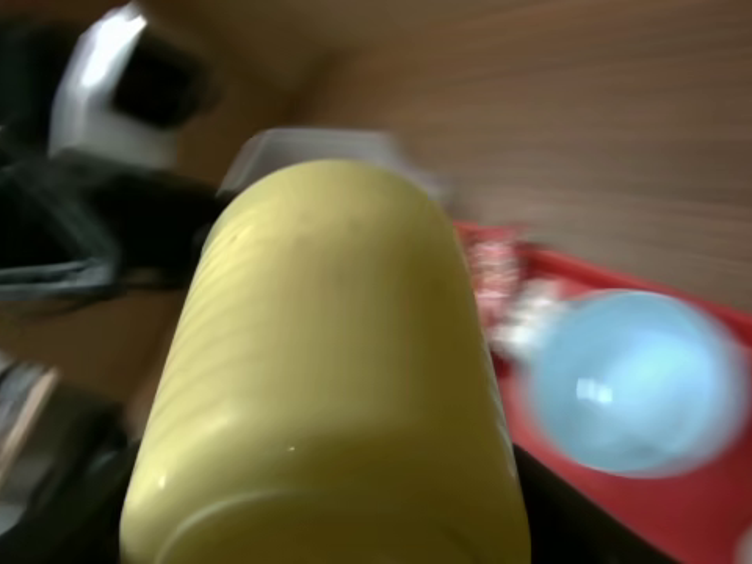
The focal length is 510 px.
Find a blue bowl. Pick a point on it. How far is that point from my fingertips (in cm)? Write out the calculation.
Where the fingertips would meet: at (321, 467), depth ~ 9.5 cm
Blue bowl: at (638, 378), depth ~ 35.1 cm
Forward = object depth - fingertip depth = 35.1 - 9.5 = 25.6 cm
Right of the fingertips ~ 22.0 cm
Down from the fingertips ~ 3.3 cm
Straight-line distance = sqrt(forward**2 + right**2 + down**2) = sqrt(25.6**2 + 22.0**2 + 3.3**2) = 33.9 cm
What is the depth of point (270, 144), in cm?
74.3
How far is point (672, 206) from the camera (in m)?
0.388
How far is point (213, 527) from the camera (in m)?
0.070
